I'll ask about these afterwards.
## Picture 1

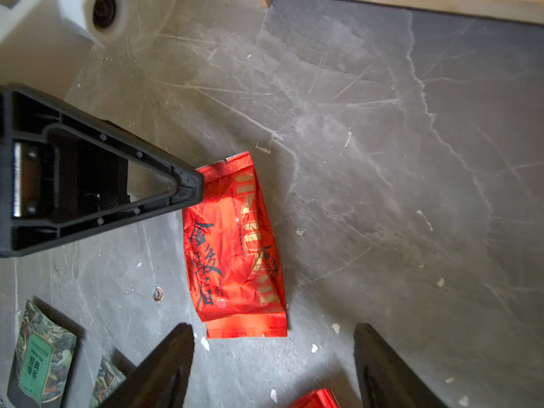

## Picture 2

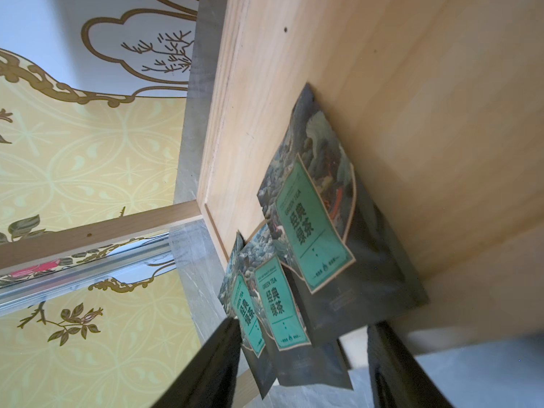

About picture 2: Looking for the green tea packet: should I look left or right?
Right.
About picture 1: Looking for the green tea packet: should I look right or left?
Left.
